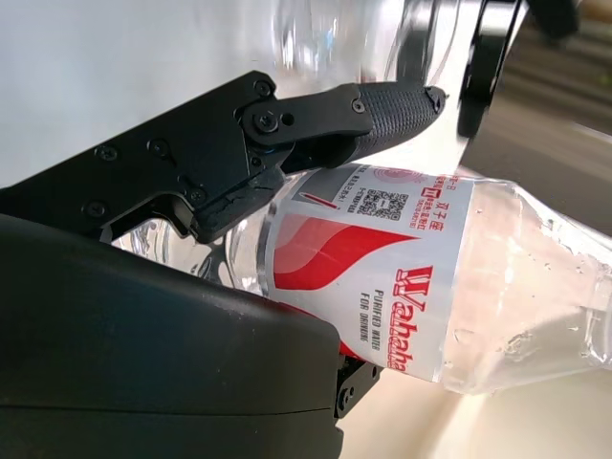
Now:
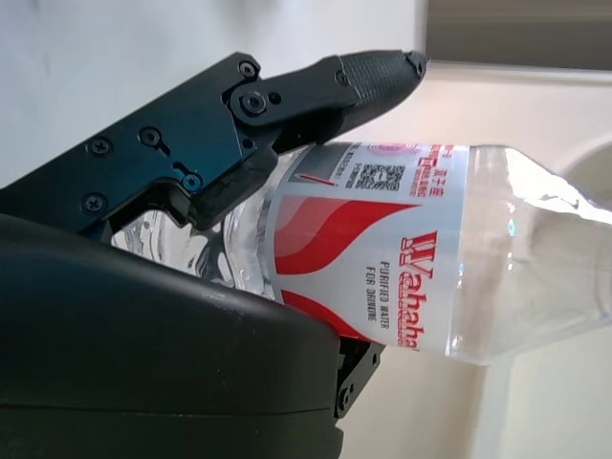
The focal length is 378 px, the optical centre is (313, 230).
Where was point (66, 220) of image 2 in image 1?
on the gripper
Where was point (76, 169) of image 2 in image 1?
on the gripper
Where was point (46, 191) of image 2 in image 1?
on the gripper
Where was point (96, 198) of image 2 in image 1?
on the gripper
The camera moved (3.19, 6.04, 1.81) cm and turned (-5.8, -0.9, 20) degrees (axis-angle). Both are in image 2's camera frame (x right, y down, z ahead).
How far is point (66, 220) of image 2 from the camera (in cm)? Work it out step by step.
Same point in image 1: it moves with the camera, so can't triangulate
Estimated depth ≈ 6.5 cm
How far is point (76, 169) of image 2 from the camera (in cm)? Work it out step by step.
Same point in image 1: it moves with the camera, so can't triangulate
Estimated depth ≈ 6.8 cm
